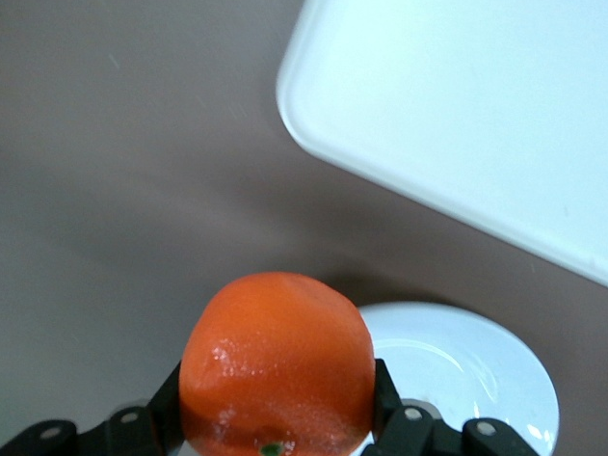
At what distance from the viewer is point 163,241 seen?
0.264 metres

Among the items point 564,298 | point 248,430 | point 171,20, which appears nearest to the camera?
point 248,430

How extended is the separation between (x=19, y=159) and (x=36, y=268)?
0.082 meters

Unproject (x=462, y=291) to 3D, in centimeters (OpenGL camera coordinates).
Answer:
(11.3, -4.5, -26.5)

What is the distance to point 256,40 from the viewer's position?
0.217 m

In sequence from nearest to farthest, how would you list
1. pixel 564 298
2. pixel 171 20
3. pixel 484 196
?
pixel 171 20 → pixel 484 196 → pixel 564 298

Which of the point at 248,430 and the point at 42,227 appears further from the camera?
the point at 42,227

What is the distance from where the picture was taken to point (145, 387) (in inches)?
12.25

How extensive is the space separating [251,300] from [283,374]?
1.11 inches

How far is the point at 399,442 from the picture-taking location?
9.5cm

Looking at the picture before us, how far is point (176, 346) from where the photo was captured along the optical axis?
295 mm

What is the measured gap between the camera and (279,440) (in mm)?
114

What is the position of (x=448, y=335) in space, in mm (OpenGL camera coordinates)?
(101, -75, -258)

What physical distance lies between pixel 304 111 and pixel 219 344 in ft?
0.496

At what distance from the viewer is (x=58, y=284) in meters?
0.281

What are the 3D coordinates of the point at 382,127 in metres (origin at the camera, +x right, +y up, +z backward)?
(0.047, 0.061, -0.227)

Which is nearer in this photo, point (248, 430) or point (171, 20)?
point (248, 430)

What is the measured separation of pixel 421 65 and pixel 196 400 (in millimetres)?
204

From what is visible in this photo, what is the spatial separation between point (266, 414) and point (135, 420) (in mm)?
38

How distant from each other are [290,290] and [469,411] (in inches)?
9.54

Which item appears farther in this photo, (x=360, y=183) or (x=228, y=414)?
(x=360, y=183)

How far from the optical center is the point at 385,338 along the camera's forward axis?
0.872 ft

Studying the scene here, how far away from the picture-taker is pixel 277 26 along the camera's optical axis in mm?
214
